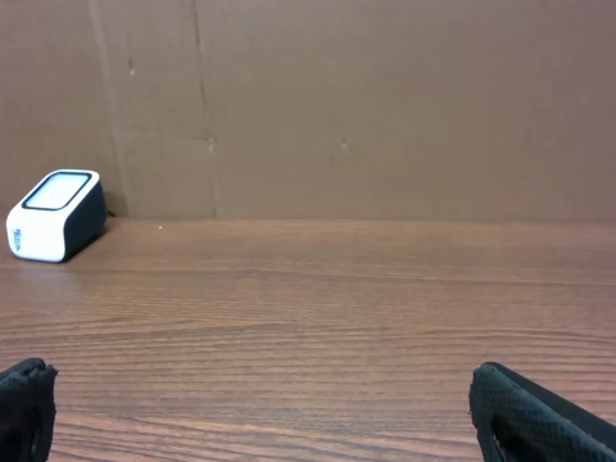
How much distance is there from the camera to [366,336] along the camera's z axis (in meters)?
0.394

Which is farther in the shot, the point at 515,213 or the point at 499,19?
the point at 515,213

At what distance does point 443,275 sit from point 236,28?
1.315ft

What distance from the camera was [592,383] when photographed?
0.347m

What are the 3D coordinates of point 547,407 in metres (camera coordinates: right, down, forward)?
(0.041, 0.030, 0.075)

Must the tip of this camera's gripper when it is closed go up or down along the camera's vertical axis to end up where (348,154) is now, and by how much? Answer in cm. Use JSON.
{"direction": "up", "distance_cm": 14.3}

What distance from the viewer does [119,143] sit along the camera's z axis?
1.977 ft

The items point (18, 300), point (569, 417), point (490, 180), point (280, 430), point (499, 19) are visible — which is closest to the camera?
point (569, 417)

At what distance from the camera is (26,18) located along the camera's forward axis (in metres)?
0.528

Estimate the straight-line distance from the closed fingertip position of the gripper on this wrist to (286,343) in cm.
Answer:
29.8

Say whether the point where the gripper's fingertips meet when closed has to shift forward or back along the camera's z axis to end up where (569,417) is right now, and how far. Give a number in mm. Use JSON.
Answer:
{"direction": "back", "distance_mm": 23}

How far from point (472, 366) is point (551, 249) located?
0.271 metres

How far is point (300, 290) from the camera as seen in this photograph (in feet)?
1.517

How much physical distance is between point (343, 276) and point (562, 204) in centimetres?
36.3

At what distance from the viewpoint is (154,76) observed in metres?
0.558

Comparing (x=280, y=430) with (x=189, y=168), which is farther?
(x=189, y=168)

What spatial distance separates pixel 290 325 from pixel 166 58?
1.299ft

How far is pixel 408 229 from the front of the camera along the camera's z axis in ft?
2.001

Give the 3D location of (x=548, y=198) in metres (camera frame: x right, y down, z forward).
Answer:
(0.342, -0.047, 0.623)

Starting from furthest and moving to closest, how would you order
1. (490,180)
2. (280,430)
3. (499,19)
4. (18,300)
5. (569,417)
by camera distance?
1. (490,180)
2. (499,19)
3. (18,300)
4. (280,430)
5. (569,417)

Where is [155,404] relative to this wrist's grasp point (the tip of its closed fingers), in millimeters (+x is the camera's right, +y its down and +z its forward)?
(-110, 101, 221)

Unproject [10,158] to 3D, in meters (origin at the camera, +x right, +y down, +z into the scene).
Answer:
(-0.474, -0.116, 0.621)

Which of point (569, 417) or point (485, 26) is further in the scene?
point (485, 26)

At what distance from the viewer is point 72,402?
0.314 meters

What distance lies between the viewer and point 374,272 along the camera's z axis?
49.8 cm

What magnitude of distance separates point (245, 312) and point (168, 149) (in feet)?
1.007

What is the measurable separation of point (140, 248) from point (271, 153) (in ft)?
0.749
